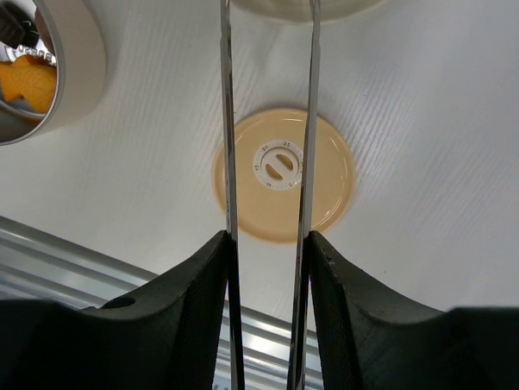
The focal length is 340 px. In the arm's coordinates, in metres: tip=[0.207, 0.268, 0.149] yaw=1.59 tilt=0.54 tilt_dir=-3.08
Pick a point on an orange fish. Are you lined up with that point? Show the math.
Orange fish: pixel (28, 78)
Where the gripper would land: (274, 163)
Offset right in the image ≈ -0.176 m
Offset up in the image ≈ 0.063 m
Image right, in the arm's axes = (cos(yaw), sin(yaw)) = (cos(1.59), sin(1.59)) = (-0.019, 1.000)
Image up, in the arm's axes = (-sin(yaw), cos(yaw)) = (-1.000, -0.019)
Move = offset right × image right + offset up × image up = -0.176 × (-0.019, 1.000) + 0.063 × (-1.000, -0.019) = (-0.060, -0.177) m
New position = tip + move = (0.207, 0.268) + (-0.060, -0.177) = (0.147, 0.091) m
Distance to move = √((-0.060)² + (-0.177)²) = 0.187 m
Lined up (within 0.02 m)? 0.187 ≥ 0.02, so no
